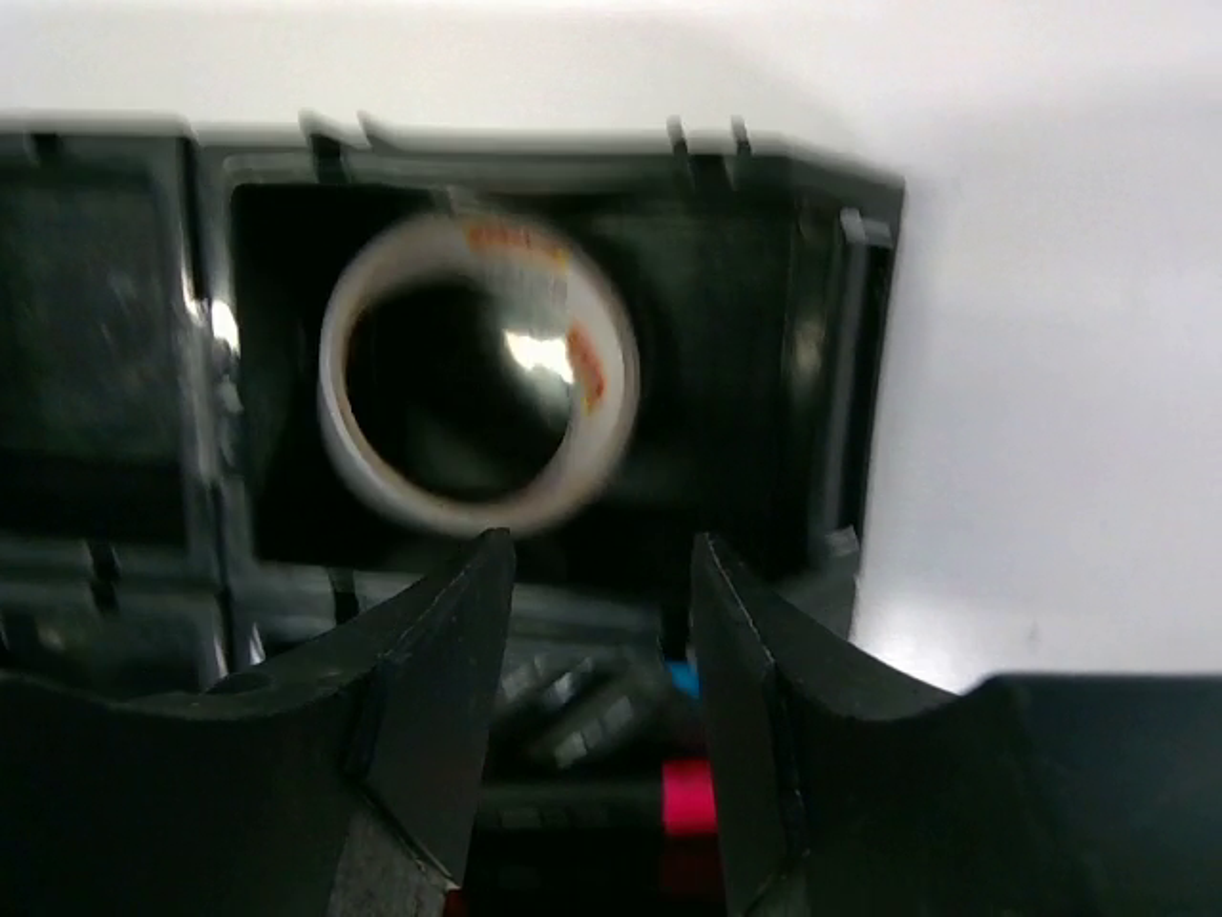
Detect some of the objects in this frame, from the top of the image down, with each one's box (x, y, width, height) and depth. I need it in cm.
- black plastic organizer tray: [0, 122, 903, 571]; 20.9 cm
- white tape roll: [319, 214, 321, 323]; 20.9 cm

